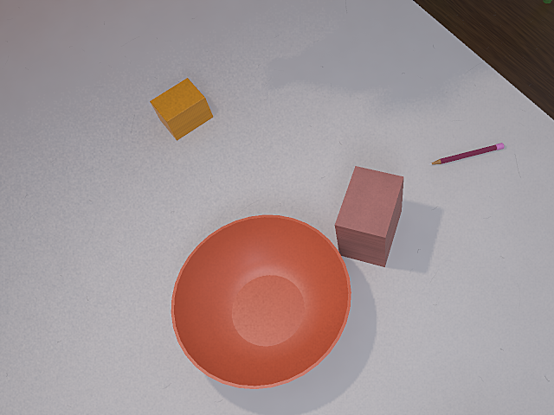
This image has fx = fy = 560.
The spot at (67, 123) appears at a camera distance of 0.794 m.
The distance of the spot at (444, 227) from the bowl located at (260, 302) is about 0.223 m.
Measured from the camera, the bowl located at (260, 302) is 0.615 m away.
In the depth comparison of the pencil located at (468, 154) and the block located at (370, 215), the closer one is the block.
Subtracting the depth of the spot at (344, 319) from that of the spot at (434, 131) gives 0.147 m.
